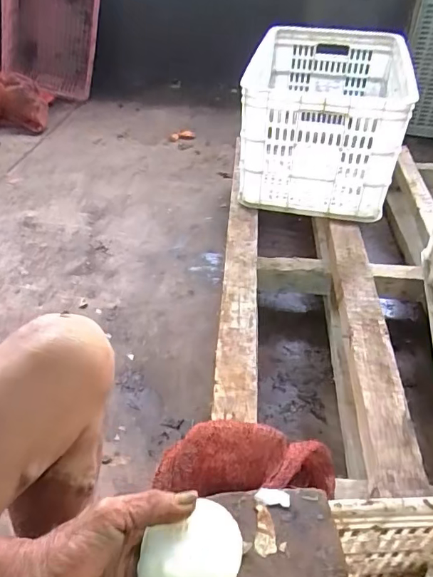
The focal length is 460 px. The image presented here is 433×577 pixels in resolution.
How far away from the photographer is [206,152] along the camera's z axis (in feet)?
5.40

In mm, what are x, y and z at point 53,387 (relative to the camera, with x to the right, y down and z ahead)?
(-142, 86, 400)

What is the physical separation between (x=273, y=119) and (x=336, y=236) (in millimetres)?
285

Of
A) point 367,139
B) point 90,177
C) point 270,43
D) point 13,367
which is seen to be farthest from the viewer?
point 90,177

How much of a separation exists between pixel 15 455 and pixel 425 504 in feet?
1.33

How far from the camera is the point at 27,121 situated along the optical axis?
1.68 m

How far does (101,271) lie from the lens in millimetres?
1148

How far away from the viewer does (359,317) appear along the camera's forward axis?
2.805 ft

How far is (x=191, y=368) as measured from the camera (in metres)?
0.95

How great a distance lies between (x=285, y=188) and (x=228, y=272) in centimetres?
29.6

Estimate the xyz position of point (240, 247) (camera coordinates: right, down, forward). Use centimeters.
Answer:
(5.2, -8.9, 100.6)

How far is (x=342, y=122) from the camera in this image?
959 millimetres

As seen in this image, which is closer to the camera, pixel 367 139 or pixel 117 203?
pixel 367 139

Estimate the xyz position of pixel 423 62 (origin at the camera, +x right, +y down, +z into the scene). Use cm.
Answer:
(77.3, -84.5, 172.3)

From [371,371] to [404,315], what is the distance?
0.39 m

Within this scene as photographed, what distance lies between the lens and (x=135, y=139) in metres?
1.79

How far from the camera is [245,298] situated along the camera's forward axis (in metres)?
0.88

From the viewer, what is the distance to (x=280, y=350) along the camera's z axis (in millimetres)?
993

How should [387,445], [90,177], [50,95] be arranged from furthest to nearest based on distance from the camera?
1. [50,95]
2. [90,177]
3. [387,445]

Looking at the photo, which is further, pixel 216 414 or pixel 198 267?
pixel 198 267

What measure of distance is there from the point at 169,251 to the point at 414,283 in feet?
2.01

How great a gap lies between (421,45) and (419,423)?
1.46 meters

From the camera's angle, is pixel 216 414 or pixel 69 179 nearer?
pixel 216 414
